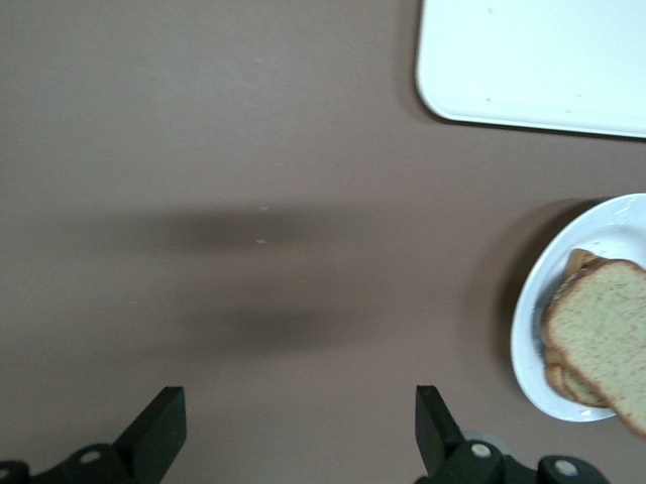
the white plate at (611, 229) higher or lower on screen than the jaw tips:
higher
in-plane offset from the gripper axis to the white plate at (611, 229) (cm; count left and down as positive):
[-27.1, -6.1]
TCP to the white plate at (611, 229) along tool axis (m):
0.198
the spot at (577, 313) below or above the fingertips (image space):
above
